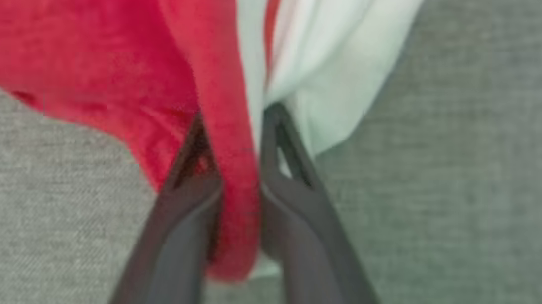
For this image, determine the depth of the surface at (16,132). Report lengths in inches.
It's about 4 inches away.

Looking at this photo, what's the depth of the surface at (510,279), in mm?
The depth is 115 millimeters.

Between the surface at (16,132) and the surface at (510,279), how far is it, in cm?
12 centimeters

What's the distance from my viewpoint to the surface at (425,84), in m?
About 0.11 meters from the camera.

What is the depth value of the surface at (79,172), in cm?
About 11 centimeters.

